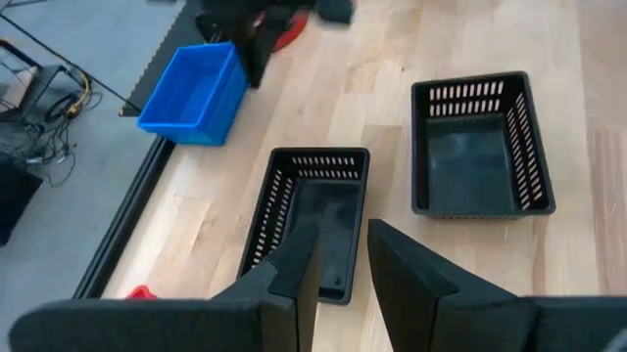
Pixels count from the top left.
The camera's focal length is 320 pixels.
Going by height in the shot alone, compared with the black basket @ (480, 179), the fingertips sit lower.
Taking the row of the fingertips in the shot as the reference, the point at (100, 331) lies below it.
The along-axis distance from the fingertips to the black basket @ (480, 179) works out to 216mm.
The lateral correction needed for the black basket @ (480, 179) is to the right.
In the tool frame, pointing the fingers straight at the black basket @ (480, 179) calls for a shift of 162mm right and 59mm down.
